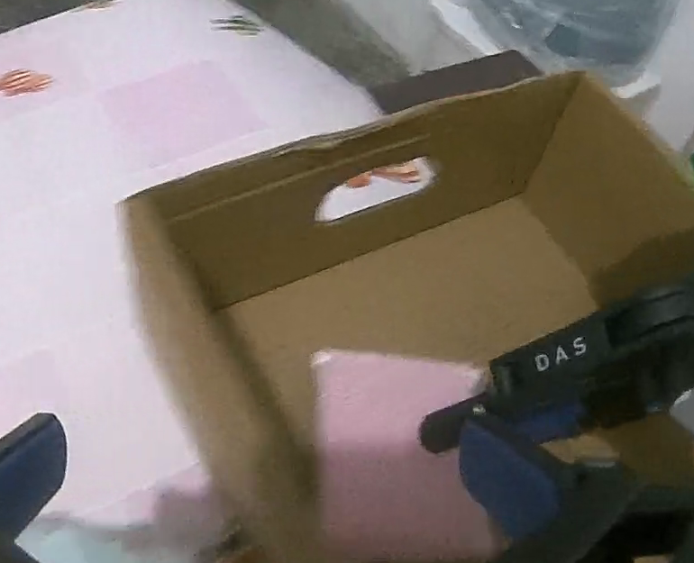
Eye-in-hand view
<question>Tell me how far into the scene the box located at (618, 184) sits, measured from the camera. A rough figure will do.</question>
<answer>39 centimeters.</answer>
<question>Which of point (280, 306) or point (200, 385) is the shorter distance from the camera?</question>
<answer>Point (200, 385).</answer>
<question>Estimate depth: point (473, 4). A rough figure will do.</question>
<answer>82 centimeters.</answer>
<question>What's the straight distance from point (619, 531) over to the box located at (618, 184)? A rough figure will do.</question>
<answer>34 centimeters.</answer>
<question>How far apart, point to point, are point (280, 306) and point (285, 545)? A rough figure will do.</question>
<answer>19 centimeters.</answer>
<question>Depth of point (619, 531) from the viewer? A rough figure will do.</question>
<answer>9 centimeters.</answer>
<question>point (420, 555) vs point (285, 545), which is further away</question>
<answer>Point (420, 555).</answer>
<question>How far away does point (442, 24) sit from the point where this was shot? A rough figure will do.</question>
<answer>85 centimeters.</answer>
